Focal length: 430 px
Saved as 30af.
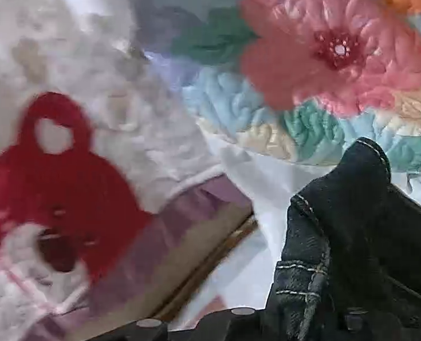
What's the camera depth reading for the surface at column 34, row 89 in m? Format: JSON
{"estimate_m": 0.379}

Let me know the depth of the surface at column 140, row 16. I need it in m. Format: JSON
{"estimate_m": 0.321}

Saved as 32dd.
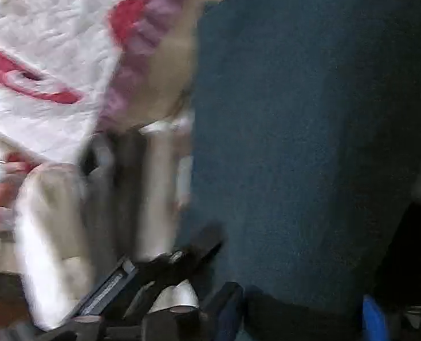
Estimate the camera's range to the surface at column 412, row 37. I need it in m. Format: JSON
{"estimate_m": 0.118}

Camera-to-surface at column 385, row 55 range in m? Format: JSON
{"estimate_m": 0.119}

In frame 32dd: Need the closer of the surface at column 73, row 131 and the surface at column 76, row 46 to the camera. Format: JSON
{"estimate": "surface at column 76, row 46"}

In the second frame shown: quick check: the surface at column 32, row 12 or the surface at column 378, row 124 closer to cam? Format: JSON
{"estimate": "surface at column 378, row 124"}

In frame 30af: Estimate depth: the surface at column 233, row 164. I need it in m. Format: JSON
{"estimate_m": 0.402}

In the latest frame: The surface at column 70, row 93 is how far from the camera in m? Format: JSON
{"estimate_m": 0.804}

